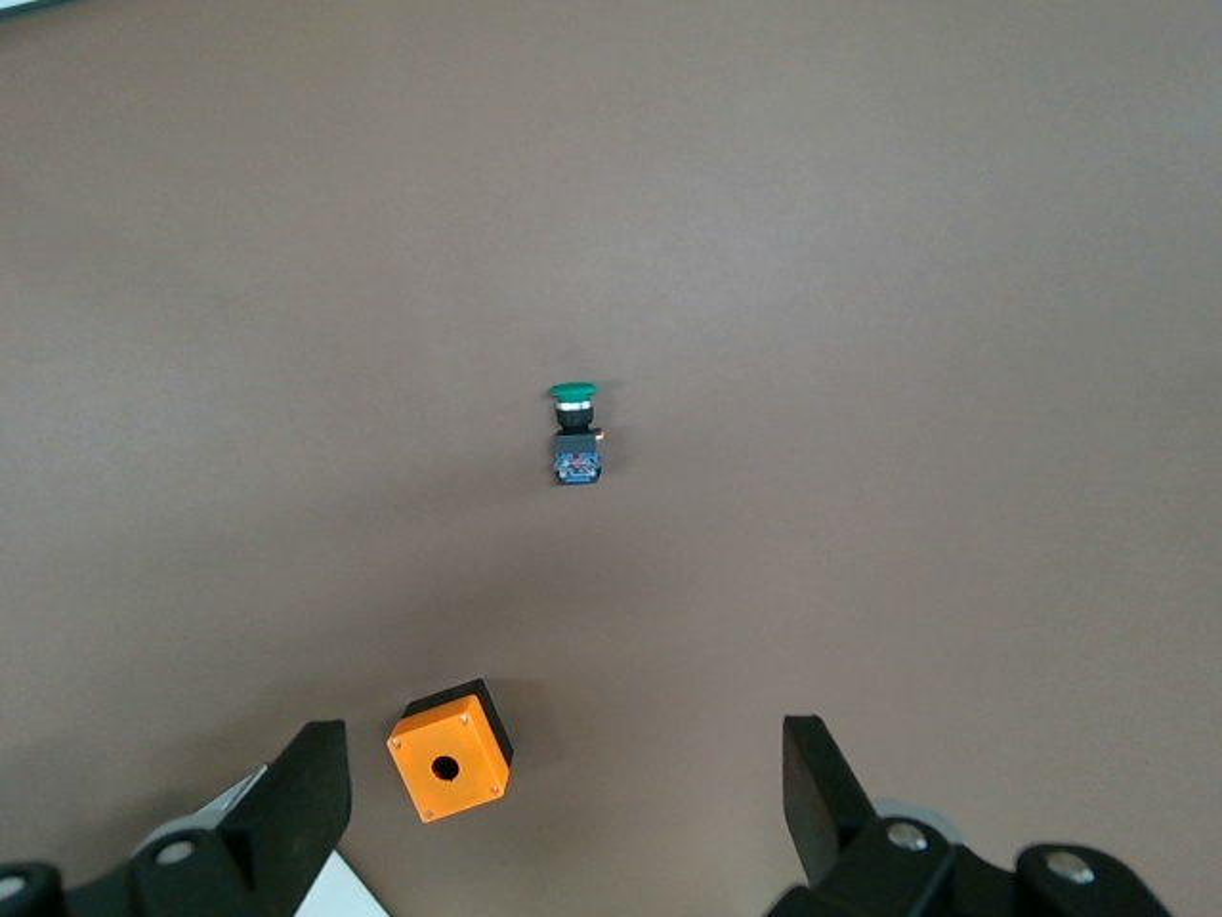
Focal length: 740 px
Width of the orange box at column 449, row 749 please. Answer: around 3.4 inches
